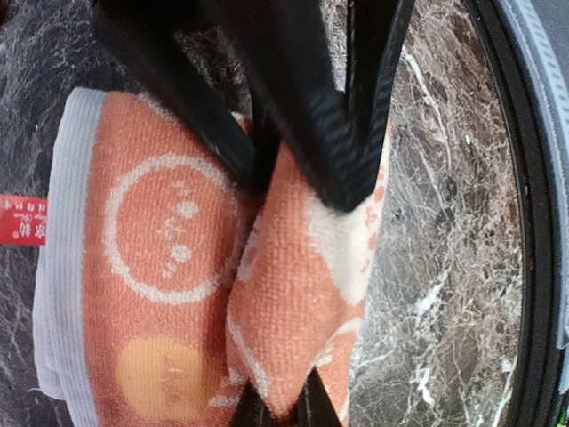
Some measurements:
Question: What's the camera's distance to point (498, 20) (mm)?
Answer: The depth is 167mm.

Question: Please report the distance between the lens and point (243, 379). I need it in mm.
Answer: Roughly 76mm from the viewpoint.

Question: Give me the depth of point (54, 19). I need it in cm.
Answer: Somewhere near 10.9cm.

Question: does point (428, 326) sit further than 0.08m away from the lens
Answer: Yes.

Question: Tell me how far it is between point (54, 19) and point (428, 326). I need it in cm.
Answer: Around 25.1cm.

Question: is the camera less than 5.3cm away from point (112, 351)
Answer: No.

